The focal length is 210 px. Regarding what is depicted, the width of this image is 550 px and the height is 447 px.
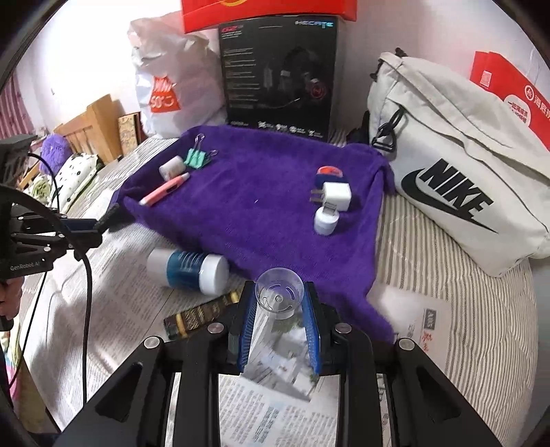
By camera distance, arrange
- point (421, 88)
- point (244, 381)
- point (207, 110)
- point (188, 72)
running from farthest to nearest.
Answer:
point (207, 110)
point (188, 72)
point (421, 88)
point (244, 381)

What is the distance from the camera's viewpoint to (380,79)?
0.648ft

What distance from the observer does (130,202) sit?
0.717 ft

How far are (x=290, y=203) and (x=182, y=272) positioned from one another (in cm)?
14.5

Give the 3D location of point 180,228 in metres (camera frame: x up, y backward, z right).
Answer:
(0.005, -0.187, -0.095)

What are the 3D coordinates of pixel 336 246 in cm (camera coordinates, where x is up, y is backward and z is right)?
(-1.2, -21.1, 5.8)

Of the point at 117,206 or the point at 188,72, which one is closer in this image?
the point at 117,206

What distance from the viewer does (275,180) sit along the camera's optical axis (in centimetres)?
27.7

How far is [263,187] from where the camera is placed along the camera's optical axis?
26.9cm

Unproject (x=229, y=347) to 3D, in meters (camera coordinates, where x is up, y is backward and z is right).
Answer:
(-0.041, -0.067, -0.018)

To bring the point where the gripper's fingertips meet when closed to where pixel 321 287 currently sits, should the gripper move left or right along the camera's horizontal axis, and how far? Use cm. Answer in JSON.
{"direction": "right", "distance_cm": 2.9}

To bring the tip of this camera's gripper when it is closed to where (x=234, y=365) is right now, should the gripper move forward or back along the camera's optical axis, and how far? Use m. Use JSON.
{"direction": "back", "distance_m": 0.067}

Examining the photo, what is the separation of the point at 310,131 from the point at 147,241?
1.027ft

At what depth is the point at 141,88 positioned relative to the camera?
305 mm

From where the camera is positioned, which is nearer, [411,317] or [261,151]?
[411,317]

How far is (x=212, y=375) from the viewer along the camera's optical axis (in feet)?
0.17

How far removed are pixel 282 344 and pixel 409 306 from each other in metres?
0.12

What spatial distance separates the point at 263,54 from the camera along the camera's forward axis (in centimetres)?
25.3

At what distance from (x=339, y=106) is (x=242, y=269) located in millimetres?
377

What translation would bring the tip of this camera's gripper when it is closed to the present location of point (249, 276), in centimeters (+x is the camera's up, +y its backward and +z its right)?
(-0.2, -5.7, -2.9)

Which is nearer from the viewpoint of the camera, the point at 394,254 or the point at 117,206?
the point at 117,206

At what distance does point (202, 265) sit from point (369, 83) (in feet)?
1.35

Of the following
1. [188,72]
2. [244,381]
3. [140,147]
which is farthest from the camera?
[140,147]

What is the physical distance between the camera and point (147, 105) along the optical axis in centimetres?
32.5

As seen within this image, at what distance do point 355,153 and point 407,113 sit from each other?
0.312 ft

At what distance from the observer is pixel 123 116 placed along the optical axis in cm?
58.0

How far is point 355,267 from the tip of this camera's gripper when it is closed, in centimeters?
7.0
